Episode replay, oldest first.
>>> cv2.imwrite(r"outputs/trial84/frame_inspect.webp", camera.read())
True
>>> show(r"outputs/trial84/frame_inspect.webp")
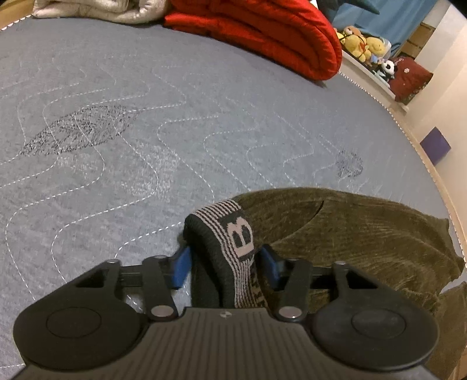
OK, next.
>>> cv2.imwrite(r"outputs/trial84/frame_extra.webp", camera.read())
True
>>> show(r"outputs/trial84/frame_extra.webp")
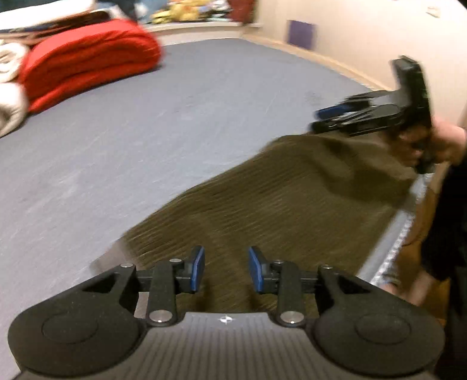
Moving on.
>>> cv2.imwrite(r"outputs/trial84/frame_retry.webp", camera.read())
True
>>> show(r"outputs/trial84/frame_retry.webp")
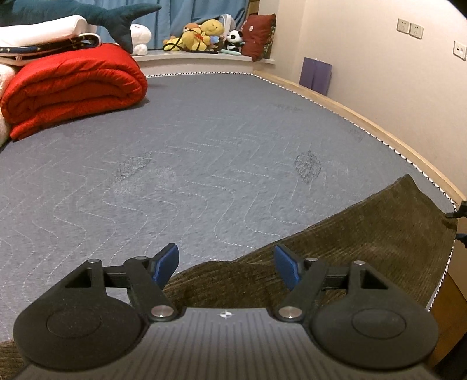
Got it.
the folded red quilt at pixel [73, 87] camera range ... 51.7 cm.
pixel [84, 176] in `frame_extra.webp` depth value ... 38.5 cm.
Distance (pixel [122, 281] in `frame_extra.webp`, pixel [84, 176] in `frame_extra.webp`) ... 40.8 cm.
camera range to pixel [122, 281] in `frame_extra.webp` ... 7.6 cm.
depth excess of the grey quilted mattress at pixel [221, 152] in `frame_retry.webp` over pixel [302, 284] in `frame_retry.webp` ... 46.6 cm.
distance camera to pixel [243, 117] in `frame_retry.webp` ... 75.3 cm.
